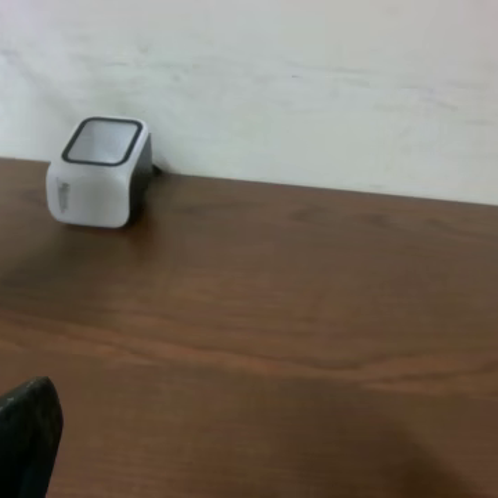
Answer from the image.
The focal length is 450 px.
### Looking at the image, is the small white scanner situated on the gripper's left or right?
Left.

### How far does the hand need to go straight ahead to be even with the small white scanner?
37.2 cm.

